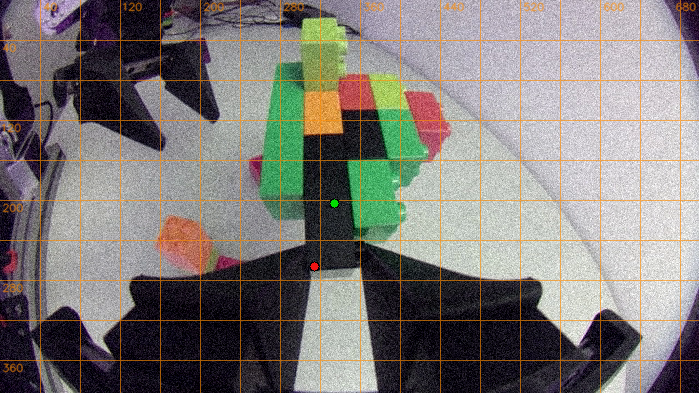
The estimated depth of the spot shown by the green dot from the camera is 4.4 in.
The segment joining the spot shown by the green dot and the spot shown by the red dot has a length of 1.2 in.
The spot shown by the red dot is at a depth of 4.0 in.
